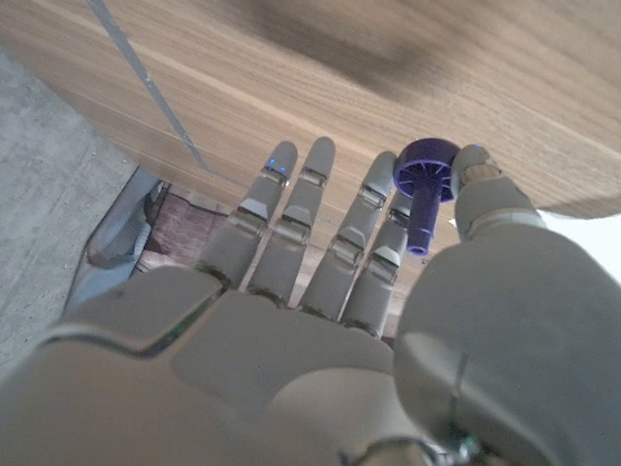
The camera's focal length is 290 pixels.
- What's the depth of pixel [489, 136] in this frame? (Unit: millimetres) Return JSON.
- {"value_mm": 185}
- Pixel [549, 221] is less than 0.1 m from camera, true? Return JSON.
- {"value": false}
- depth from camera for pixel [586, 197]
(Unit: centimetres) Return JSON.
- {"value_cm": 19.7}
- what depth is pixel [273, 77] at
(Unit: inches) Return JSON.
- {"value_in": 8.7}
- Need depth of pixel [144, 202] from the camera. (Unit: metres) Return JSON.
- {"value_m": 0.758}
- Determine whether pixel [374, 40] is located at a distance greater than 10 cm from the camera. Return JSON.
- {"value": true}
